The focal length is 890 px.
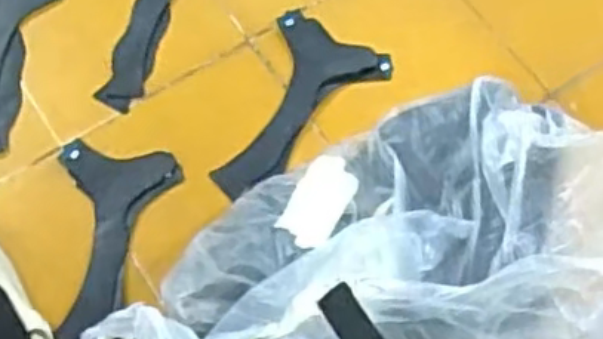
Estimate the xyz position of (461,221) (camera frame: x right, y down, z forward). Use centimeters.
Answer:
(12.2, 4.0, 69.0)

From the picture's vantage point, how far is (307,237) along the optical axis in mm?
676

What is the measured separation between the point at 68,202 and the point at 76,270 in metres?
0.06

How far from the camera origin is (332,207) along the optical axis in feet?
2.31

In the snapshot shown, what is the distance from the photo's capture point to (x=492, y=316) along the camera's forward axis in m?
0.57

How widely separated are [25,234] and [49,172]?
0.06 metres

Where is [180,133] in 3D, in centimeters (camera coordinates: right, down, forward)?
(-10.7, -3.1, 77.9)

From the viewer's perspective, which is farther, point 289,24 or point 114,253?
point 289,24

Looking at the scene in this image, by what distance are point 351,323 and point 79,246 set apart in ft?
0.92

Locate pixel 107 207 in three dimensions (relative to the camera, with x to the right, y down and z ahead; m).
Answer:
(-0.165, 0.033, 0.746)

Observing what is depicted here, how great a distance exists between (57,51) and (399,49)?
0.32 meters

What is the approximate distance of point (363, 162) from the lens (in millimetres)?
754

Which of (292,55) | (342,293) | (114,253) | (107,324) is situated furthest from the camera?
(292,55)

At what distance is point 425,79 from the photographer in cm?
82.6

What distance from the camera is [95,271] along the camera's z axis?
72.2 cm

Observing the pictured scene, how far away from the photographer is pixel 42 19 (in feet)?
2.65

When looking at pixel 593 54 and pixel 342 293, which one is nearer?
pixel 342 293

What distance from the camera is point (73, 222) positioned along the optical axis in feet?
2.41

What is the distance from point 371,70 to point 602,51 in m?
0.22

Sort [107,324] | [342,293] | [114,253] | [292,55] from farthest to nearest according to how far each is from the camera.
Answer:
[292,55], [114,253], [107,324], [342,293]

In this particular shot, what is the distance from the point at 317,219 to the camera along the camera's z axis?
27.25 inches

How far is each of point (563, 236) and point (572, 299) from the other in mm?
116

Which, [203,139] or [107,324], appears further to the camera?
[203,139]
